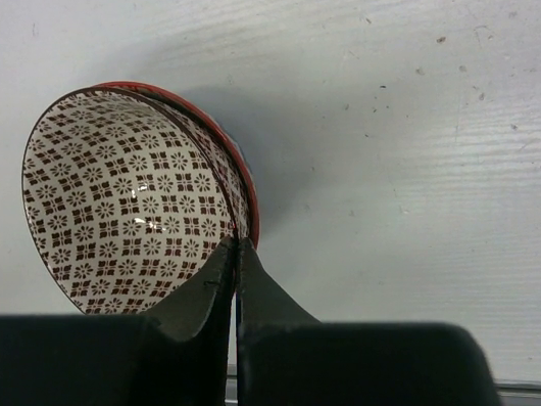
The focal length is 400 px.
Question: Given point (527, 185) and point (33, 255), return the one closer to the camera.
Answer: Point (527, 185).

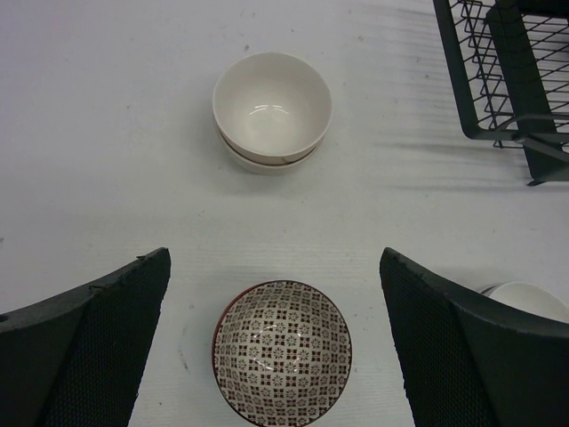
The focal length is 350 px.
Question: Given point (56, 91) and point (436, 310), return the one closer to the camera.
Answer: Point (436, 310).

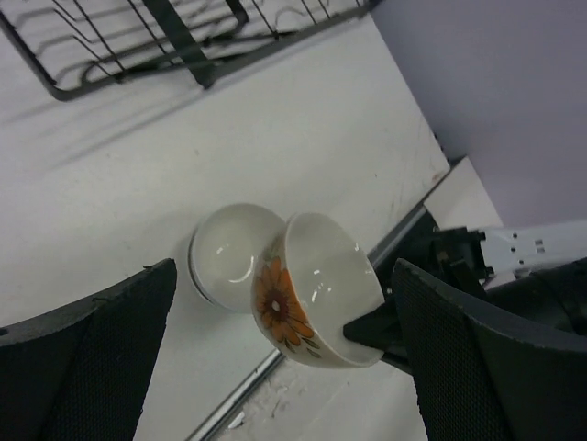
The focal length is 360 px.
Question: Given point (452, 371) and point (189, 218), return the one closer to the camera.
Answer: Point (452, 371).

